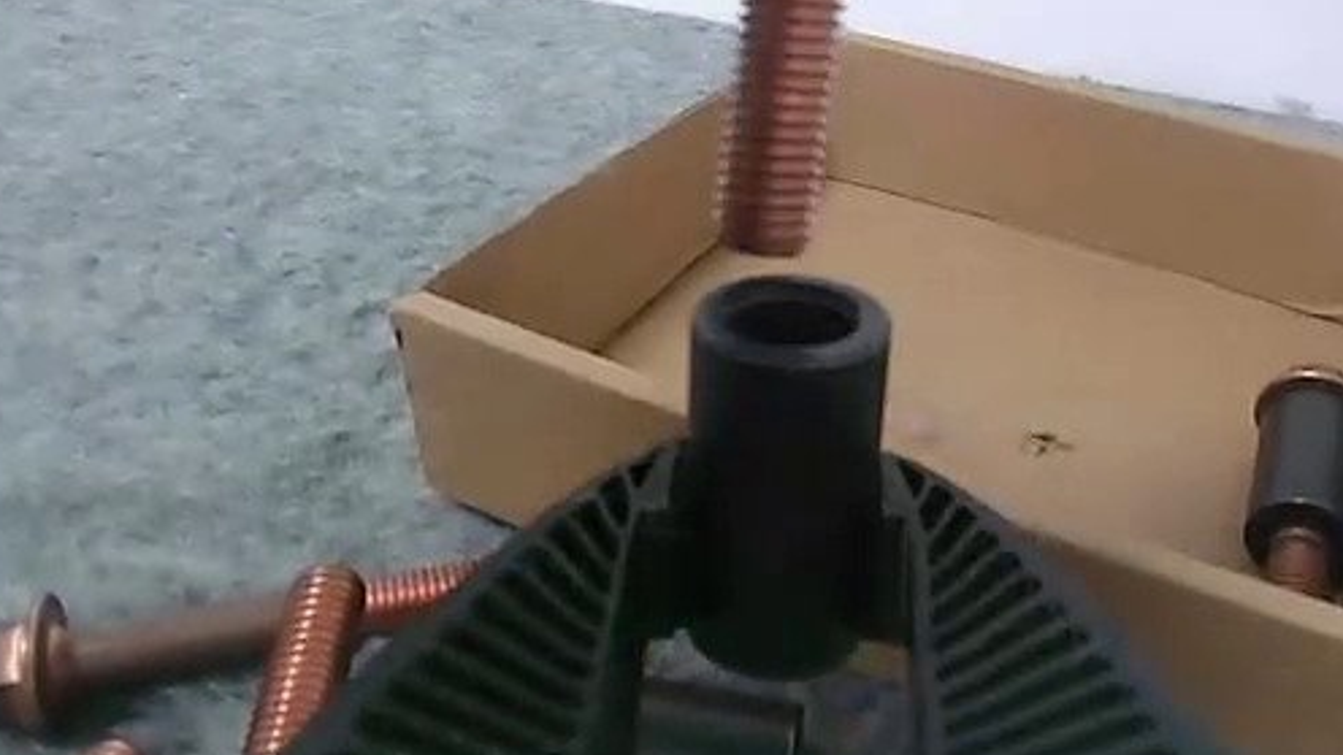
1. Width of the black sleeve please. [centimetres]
1.9 cm
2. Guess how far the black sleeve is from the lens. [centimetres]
10.6 cm
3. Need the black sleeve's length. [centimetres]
3.7 cm
